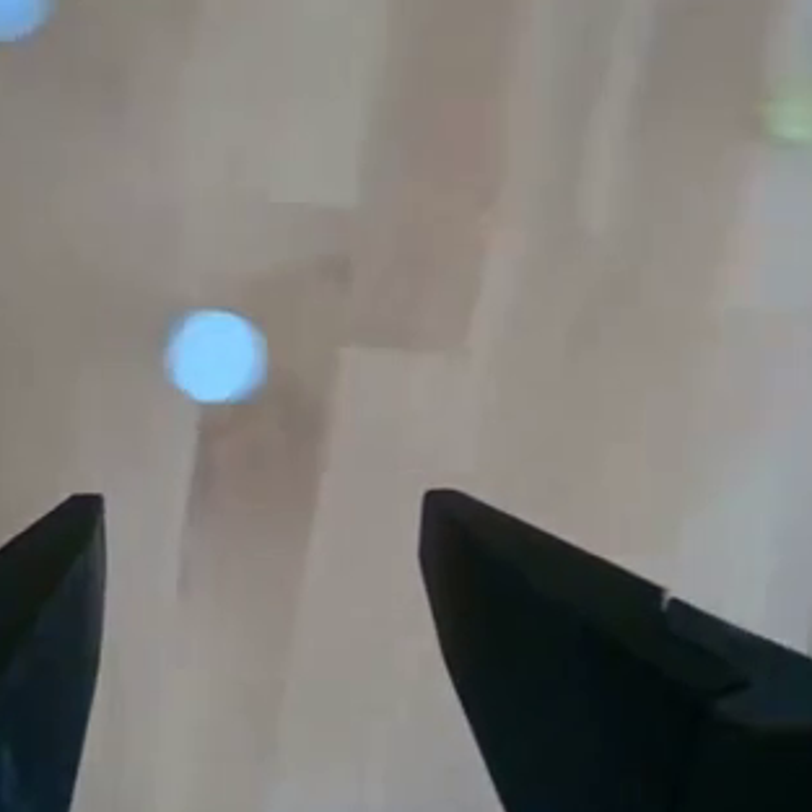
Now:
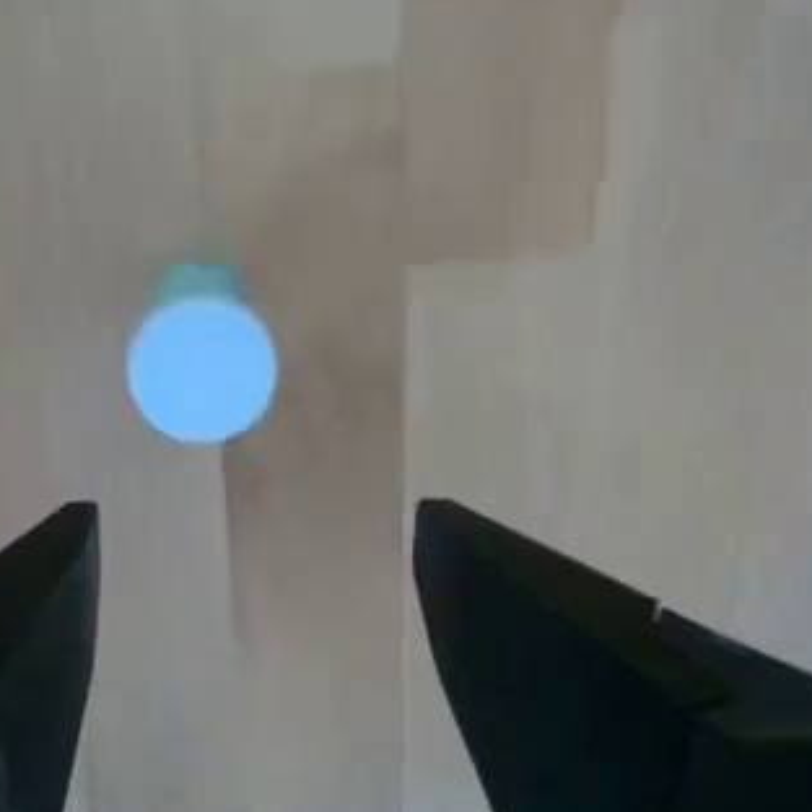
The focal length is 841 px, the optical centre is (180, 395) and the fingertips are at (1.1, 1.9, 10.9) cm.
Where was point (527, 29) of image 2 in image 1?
[433, 209]
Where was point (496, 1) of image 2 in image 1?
[416, 187]
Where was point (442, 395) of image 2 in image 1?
[351, 444]
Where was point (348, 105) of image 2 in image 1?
[314, 233]
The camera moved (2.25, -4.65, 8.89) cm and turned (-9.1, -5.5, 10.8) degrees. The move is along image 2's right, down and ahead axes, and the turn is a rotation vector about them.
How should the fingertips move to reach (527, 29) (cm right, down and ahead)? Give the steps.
Match in image 1: (433, 209)
Lens distortion: small
Without the rotation = (433, 209) rotated by (9.1, 5.5, -10.8) degrees = (484, -3)
Parallax in x = 484 - 527 = -43 px
Pixels from centre = 484 - 180 = 304 px
Depth = (focal length × move right - pixels from centre × move ahead) / parallax = (841 × 2.25 - 304 × 8.89) / (-43) = (1892.25 - 2702.56) / (-43) = -810.31 / (-43) = 18.8 cm
Right of the camera ≈ 7.9 cm
Down from the camera ≈ -8.3 cm
From the fingertips = (right, down, depth) - fingertips = (7.9, -8.3, 18.8) - (1.1, 1.9, 10.9) = (6.8, -10.2, 7.9) cm
If I closed now, would that point be between the fingertips? no
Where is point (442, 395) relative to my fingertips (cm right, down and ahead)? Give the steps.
Match in image 1: (351, 444)
Lens distortion: small
Without the rotation = (351, 444) rotated by (9.1, 5.5, -10.8) degrees = (432, 268)
Parallax in y = 268 - 395 = -127 px
Pixels from centre = 268 - 395 = -127 px
Depth = (focal length × move down - pixels from centre × move ahead) / parallax = (841 × (-4.65) - (-127) × 8.89) / (-127) = (-3910.65 - (-1129.03)) / (-127) = -2781.62 / (-127) = 21.9 cm
Right of the camera = (x - centre x) × depth / focal length = (442 - 180) × 21.9 / 841 = 6.8 cm
Down from the camera = (y - centre y) × depth / focal length = (395 - 395) × 21.9 / 841 = 0.0 cm
From the fingertips = (right, down, depth) - fingertips = (6.8, 0.0, 21.9) - (1.1, 1.9, 10.9) = (5.7, -1.9, 11.0) cm
If I closed now, would that point be between the fingertips? no
